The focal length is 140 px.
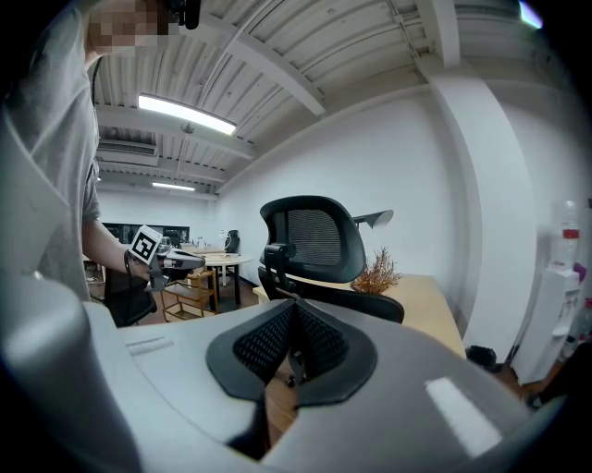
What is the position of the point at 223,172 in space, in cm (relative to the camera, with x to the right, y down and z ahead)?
(-209.1, -167.2, 350.0)

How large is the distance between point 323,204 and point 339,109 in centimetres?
180.9

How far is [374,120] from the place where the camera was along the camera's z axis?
3.799 ft

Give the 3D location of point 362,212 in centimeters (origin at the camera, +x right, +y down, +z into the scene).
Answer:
(65.1, -19.5, 132.5)

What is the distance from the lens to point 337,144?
4.823ft

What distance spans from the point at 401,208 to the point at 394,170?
0.37 metres

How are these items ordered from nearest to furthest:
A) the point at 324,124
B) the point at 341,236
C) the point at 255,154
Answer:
1. the point at 341,236
2. the point at 324,124
3. the point at 255,154

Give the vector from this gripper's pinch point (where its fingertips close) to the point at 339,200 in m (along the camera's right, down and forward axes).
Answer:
(0.474, -0.389, 1.374)

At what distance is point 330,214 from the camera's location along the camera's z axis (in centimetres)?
28.4

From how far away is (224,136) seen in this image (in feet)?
6.64

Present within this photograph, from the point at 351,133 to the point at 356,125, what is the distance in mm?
121

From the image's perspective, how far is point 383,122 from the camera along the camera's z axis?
109.7 cm

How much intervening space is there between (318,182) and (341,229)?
4.957 feet

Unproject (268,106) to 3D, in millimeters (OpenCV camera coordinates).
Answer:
(-415, -1804, 1595)

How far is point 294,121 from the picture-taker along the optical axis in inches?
70.46

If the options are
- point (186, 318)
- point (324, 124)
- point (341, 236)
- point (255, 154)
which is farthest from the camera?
point (255, 154)

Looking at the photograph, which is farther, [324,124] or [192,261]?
[324,124]

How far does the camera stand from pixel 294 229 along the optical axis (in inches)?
13.24

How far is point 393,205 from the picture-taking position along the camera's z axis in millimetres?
1124

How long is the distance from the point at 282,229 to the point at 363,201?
1.22 m

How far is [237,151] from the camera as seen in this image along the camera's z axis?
7.495 ft

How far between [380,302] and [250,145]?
10.102 feet

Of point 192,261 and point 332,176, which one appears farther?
point 332,176

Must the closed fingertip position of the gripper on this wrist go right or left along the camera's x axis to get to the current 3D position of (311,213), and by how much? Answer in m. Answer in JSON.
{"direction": "right", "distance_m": 0.038}

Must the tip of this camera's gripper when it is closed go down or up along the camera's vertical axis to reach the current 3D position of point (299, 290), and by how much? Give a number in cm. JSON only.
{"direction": "down", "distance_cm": 8.5}

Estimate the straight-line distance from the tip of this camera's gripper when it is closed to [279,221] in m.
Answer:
0.27
